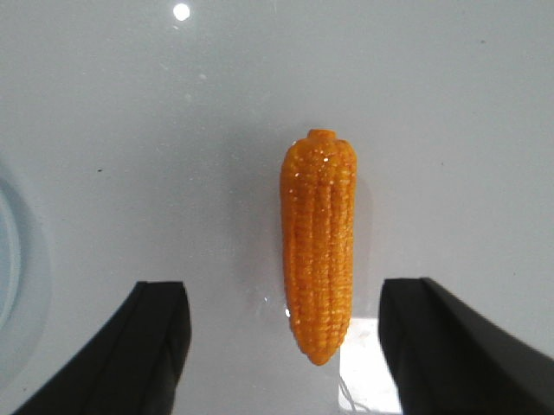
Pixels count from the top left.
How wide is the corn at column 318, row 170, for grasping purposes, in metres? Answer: Approximately 0.041 metres.
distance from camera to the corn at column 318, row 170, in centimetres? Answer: Approximately 24.4 centimetres.
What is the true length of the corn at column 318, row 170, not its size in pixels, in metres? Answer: Approximately 0.138 metres.
